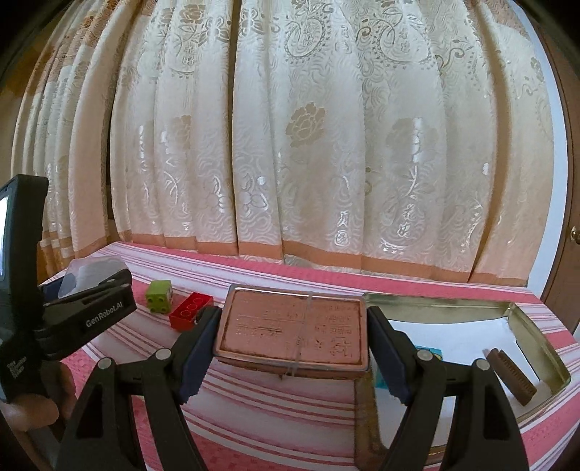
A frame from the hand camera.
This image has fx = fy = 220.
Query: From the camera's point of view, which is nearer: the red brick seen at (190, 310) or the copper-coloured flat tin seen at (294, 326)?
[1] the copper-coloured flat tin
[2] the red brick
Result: 1
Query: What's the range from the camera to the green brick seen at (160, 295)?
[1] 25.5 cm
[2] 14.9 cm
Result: 1
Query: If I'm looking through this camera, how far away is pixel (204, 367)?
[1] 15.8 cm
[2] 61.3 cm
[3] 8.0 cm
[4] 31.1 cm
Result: 3
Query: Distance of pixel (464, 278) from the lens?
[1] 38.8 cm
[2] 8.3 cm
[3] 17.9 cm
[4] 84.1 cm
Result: 1
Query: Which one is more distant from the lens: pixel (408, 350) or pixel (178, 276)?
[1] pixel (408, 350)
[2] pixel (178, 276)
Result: 2
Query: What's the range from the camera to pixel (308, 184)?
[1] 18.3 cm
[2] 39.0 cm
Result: 2
